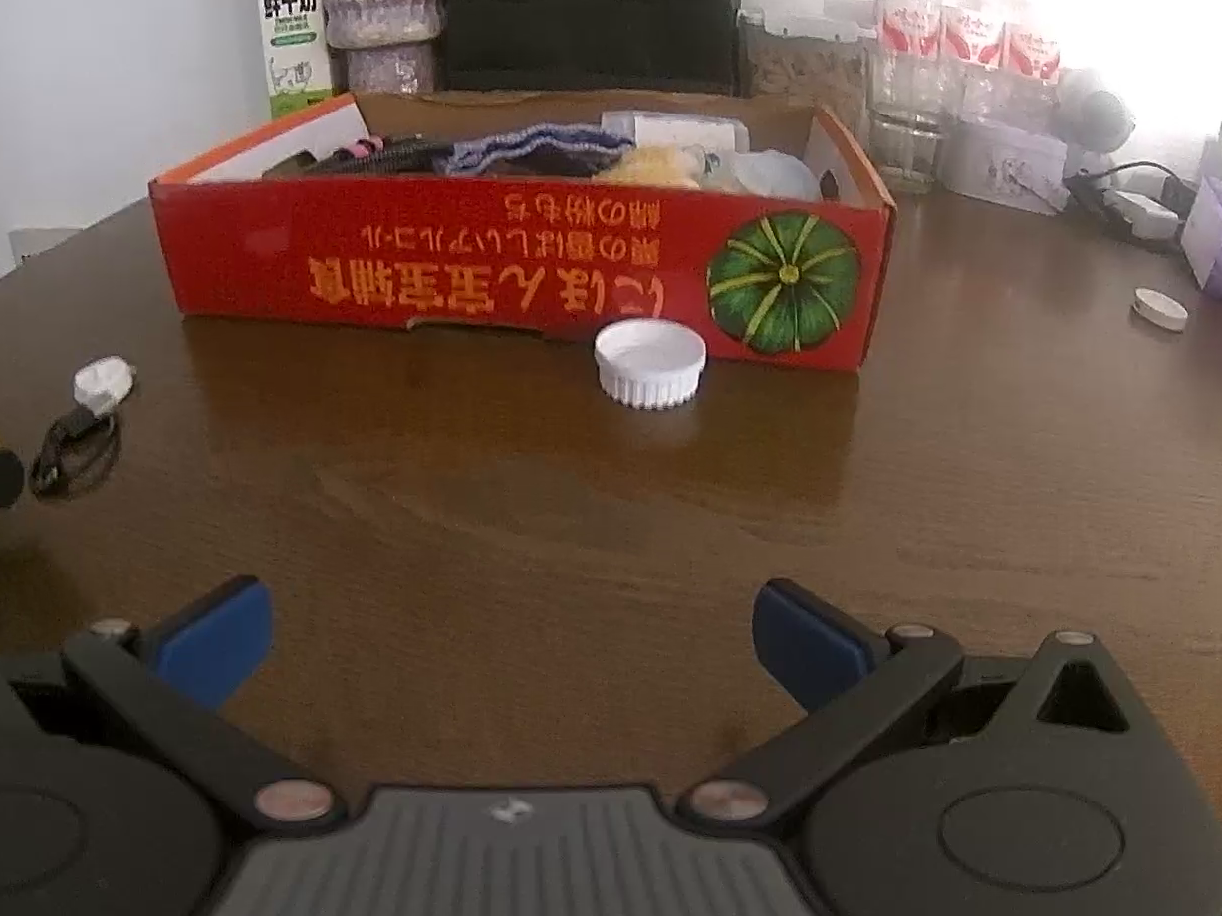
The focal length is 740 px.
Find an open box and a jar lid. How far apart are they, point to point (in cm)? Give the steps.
Open box: pixel (514, 278), depth ≈ 29.1 cm
Jar lid: pixel (650, 365), depth ≈ 26.0 cm
Gap in the image plane ≈ 6.1 cm
Depth gap = 29.1 - 26.0 = 3.1 cm
Total distance = sqrt(gap in the image plane^2 + depth gap^2) = sqrt(6.1^2 + 3.1^2) = 6.8 cm
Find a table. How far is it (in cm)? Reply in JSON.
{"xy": [514, 507], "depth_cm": 22.2}
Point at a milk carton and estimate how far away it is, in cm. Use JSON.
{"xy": [295, 19], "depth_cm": 65.7}
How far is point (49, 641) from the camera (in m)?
0.176
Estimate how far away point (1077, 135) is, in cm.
49.3
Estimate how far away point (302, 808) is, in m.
0.054
